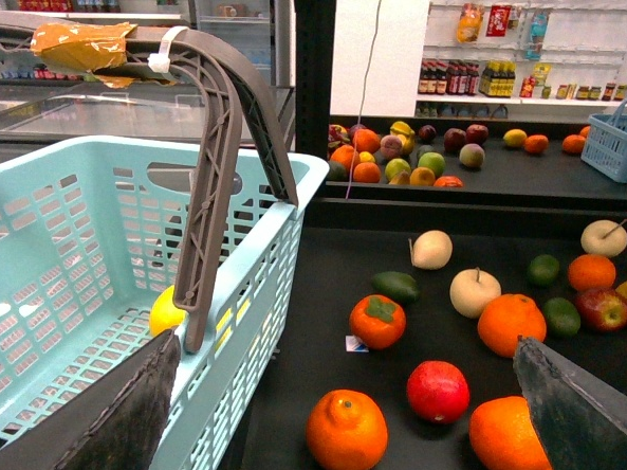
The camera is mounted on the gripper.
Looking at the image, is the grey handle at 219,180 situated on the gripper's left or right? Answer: left
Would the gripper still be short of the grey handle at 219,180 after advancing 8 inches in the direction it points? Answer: no
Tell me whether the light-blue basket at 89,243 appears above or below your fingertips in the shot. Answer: above
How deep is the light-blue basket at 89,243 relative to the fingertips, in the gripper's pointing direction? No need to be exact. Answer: ~33 centimeters
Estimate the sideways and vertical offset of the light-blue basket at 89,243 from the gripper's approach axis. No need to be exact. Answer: left 25 centimeters / down 15 centimeters
